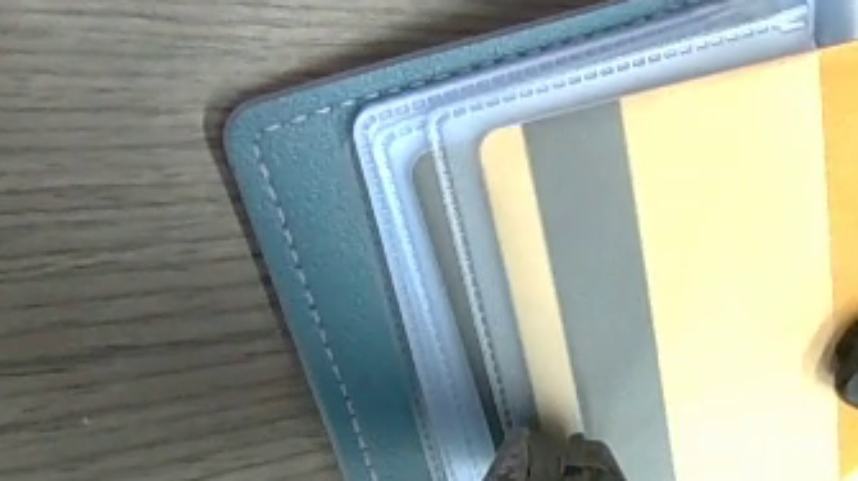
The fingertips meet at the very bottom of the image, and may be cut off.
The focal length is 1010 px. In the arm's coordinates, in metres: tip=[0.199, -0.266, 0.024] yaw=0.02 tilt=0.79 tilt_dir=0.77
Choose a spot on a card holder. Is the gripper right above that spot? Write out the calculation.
Card holder: at (306, 190)
Where the gripper would land: (506, 429)
Error right in the picture: about -0.031 m
Error up in the picture: about 0.044 m
Picture right, in the arm's axes = (cos(yaw), sin(yaw)) = (cos(0.02), sin(0.02)) = (1.000, 0.020)
Picture up, in the arm's axes = (-sin(yaw), cos(yaw)) = (-0.020, 1.000)
Move = error right * picture right + error up * picture up = -0.031 * (1.000, 0.020) + 0.044 * (-0.020, 1.000) = (-0.032, 0.043) m
New position = tip + move = (0.199, -0.266) + (-0.032, 0.043) = (0.167, -0.223) m
Length of the move = sqrt((-0.032)^2 + 0.043^2) = 0.054 m
Lined up (within 0.02 m)? 0.054 >= 0.02, so no
